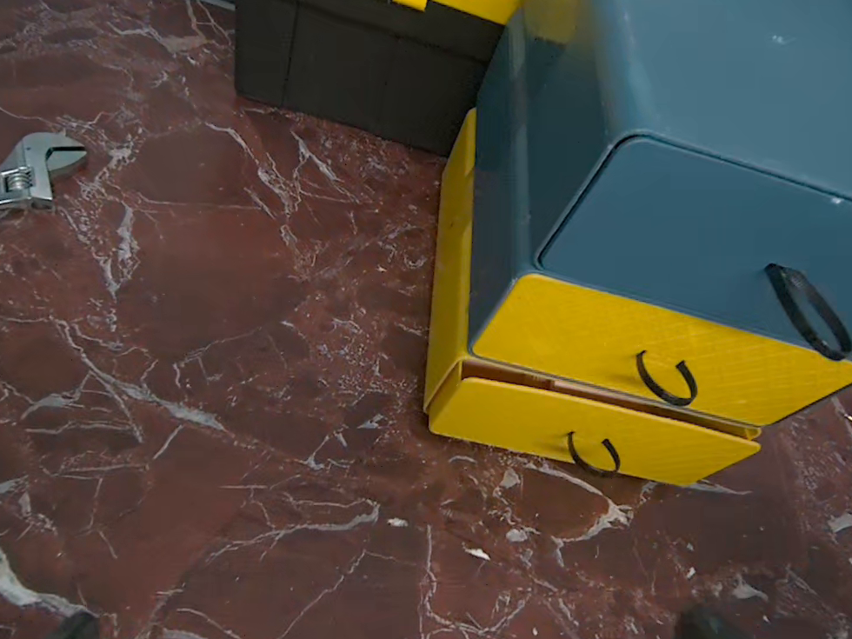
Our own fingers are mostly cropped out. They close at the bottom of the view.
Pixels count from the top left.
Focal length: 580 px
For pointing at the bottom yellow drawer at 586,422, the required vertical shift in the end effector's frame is down.
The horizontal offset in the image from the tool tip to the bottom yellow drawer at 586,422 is 11.2 cm right.
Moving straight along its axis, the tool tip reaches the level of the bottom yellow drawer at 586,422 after 20.6 cm.
